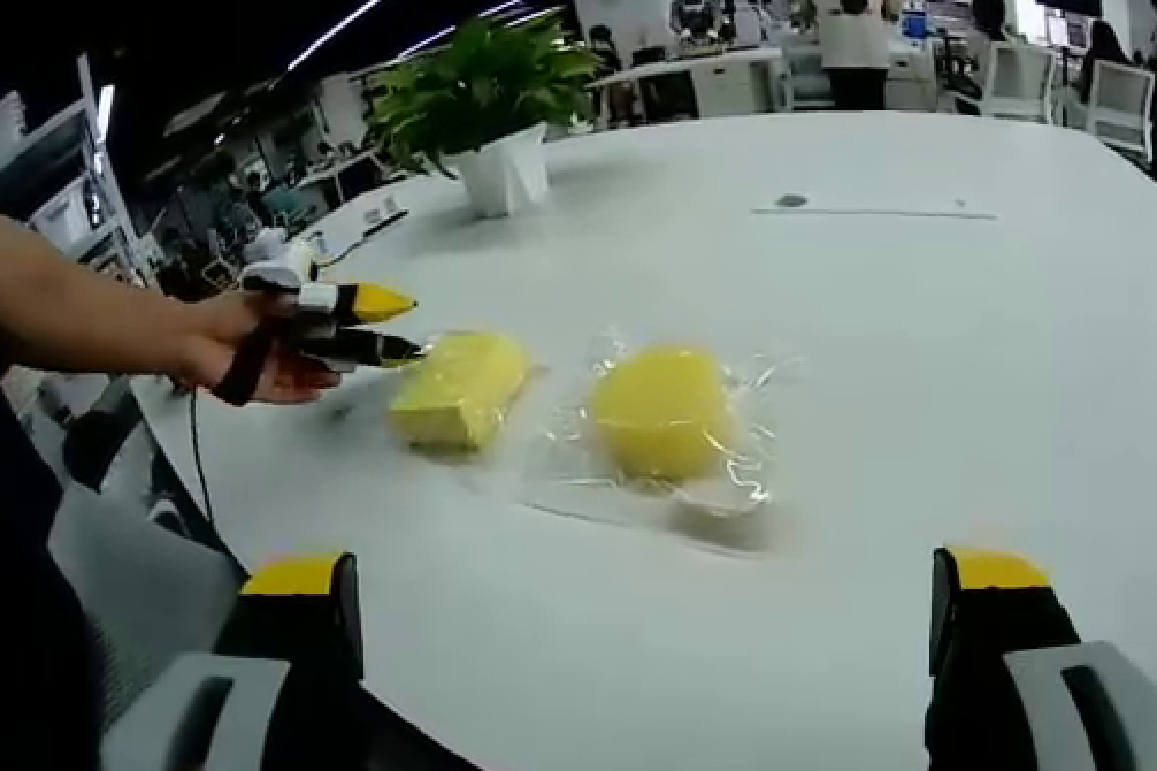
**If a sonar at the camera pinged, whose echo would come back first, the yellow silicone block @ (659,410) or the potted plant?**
the yellow silicone block

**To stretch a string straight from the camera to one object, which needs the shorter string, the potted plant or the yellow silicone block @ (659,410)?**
the yellow silicone block

